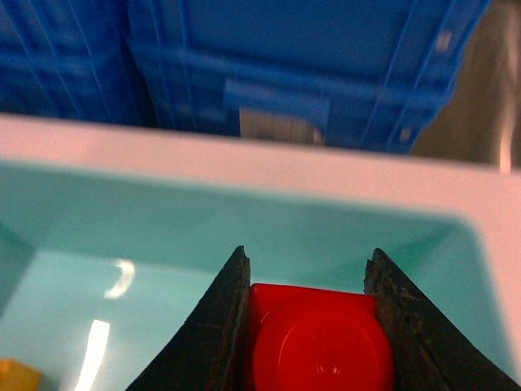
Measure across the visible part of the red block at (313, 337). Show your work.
Real size ≈ 2.8 cm
Opposite edges: (248, 337), (386, 337)
Size in the image = 386 - 248 = 138 px
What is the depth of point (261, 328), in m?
0.075
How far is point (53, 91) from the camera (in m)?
0.367
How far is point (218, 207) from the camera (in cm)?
21.2
